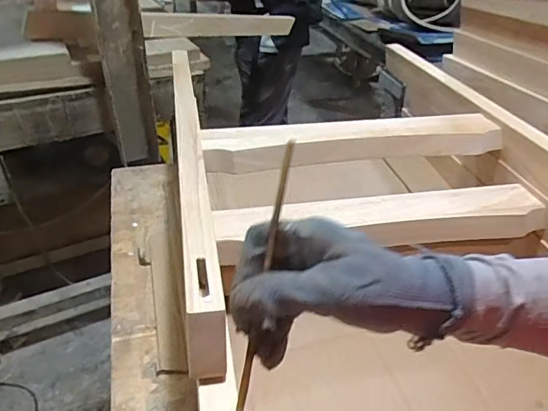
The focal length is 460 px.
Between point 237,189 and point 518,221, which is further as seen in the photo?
point 237,189

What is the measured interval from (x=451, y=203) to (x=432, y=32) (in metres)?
1.582

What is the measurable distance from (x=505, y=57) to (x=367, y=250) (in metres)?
0.789

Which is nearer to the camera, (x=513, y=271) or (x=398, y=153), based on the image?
(x=513, y=271)

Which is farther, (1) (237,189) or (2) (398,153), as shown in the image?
(1) (237,189)

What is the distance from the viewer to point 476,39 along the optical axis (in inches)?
37.16

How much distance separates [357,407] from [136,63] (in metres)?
0.943

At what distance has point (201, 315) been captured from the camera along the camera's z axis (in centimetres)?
35.8

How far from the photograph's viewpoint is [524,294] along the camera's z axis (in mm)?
285

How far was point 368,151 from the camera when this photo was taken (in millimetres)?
665

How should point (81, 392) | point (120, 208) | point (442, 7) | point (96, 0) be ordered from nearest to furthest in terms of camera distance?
point (120, 208), point (96, 0), point (81, 392), point (442, 7)

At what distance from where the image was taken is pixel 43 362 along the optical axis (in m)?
1.440

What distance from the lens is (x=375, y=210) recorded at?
607mm

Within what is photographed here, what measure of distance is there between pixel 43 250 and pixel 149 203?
0.917 meters

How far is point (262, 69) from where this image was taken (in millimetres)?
1618

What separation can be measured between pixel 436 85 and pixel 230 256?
1.832ft

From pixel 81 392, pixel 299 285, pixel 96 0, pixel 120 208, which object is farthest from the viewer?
pixel 81 392

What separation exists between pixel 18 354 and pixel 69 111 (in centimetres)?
84.0

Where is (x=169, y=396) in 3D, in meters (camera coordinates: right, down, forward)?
(-0.115, 0.210, 0.506)

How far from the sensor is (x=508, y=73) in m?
0.866

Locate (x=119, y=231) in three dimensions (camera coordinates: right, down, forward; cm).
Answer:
(-24.4, 4.1, 72.8)

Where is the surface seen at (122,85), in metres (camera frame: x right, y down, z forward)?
(-0.377, -0.300, 1.150)

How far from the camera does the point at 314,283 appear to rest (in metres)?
0.254
